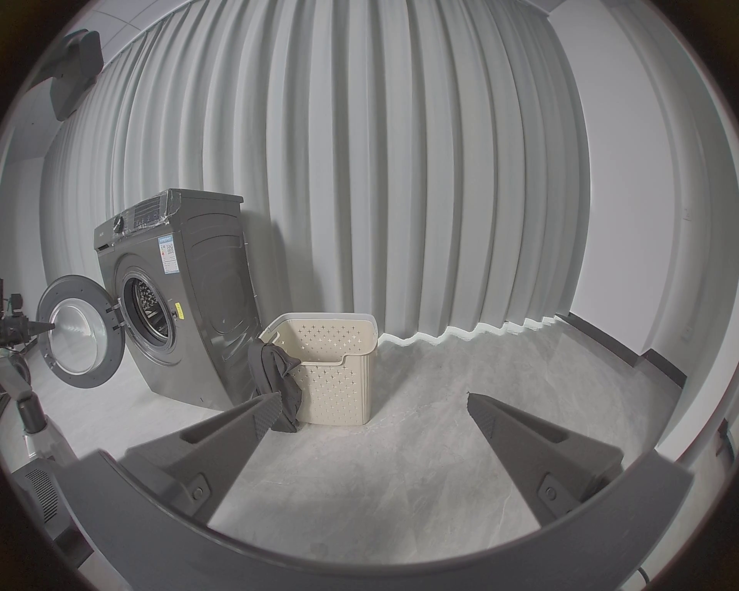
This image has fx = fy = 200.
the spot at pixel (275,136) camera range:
0.772 m
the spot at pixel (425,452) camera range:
0.553 m
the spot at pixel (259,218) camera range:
0.920 m
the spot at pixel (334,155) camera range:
0.810 m
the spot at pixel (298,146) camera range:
0.823 m
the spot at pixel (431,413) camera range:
0.710 m
